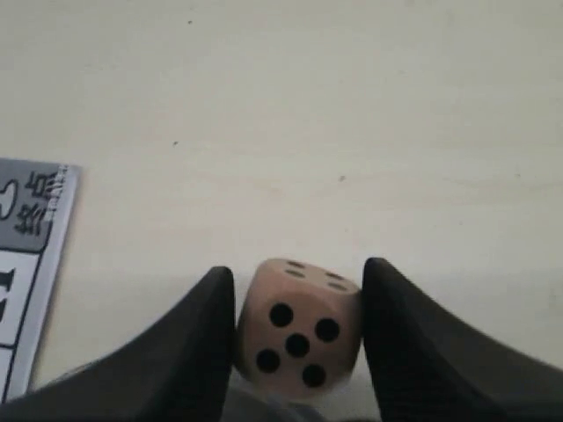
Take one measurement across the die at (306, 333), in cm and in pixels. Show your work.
True size ≈ 3.0 cm
Edges: (241, 313), (358, 350)
Apparent size = √((358 − 241)² + (350 − 313)²) = 123 px
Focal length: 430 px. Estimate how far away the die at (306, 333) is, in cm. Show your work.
Depth = focal length × true size / apparent size = 430 × 3.0 / 123 = 10.5 cm
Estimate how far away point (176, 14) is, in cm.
26.7
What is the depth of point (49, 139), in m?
0.247
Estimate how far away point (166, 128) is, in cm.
24.8
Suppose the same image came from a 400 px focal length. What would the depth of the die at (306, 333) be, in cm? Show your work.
Depth = focal length × true size / apparent size = 400 × 3.0 / 123 = 9.8 cm
